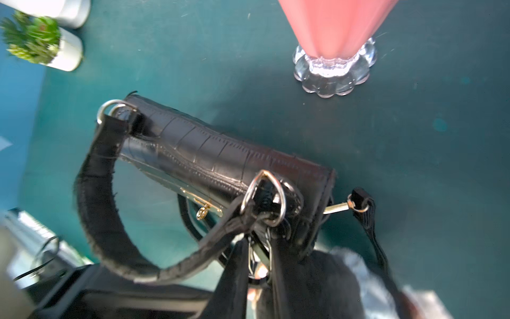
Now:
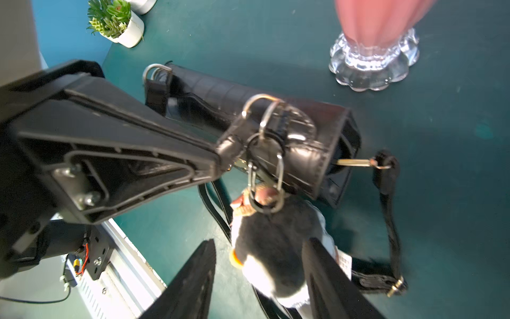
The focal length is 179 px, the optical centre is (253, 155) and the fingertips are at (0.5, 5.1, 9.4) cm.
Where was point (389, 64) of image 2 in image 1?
[351, 68]
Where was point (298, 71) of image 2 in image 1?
[263, 81]
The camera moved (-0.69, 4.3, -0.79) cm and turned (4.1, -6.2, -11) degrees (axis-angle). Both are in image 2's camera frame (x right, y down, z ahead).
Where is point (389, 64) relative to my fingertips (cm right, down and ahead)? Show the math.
In image 1: (351, 68)
Lens distortion: small
Corrected for the turn = (351, 68) rotated by (-4.1, 6.2, 11) degrees = (389, 100)
Parallax in y = 100 - 64 = 36 px
Pixels from centre = 100 - 155 = -55 px
Depth = (focal length * move down - pixels from centre * move ahead) / parallax = (179 * 4.3 - (-55) * (-0.79)) / 36 = (769.7 - 43.45) / 36 = 726.25 / 36 = 20.2 cm
Right of the camera ≈ 15.4 cm
Down from the camera ≈ -9.6 cm
Offset = (right, down, depth) - fingertips = (15.4, -9.6, 20.2) - (0.5, 5.1, 9.4) = (14.9, -14.7, 10.8) cm
Would the fingertips close on that exact spot? no
